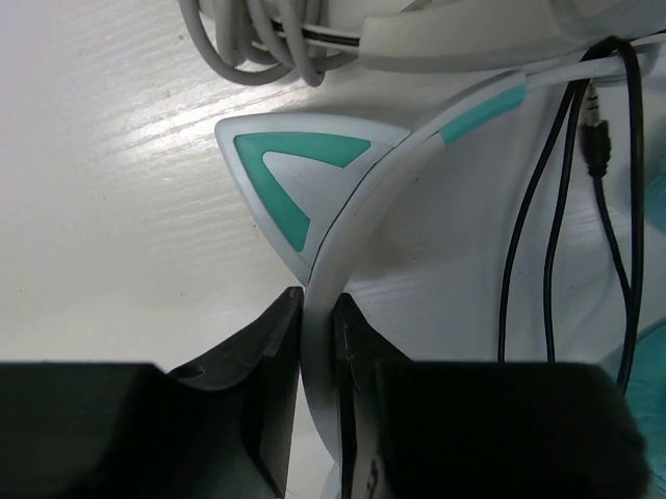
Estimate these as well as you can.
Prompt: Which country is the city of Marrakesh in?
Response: Marrakesh is in Morocco.

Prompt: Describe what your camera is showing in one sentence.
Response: My dark gripper fingers are around the curved band of a white and teal headset with a triangular pad, and there are grey and black cables nearby on a pale surface.

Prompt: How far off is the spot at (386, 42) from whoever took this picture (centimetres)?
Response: The camera is 9.7 cm from the spot at (386, 42).

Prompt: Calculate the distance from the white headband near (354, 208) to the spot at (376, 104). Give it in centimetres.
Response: 5.2 cm

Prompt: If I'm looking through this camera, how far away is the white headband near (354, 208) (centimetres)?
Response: The camera is 11.4 cm from the white headband near (354, 208).

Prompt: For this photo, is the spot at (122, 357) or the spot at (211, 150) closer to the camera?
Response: It looks like the spot at (211, 150) is nearer.

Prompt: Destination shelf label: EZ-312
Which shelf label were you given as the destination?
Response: EZ-312

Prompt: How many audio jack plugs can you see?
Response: Just one

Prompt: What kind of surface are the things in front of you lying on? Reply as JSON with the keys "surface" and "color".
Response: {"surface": "smooth, slightly shiny flat surface", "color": "off-white"}

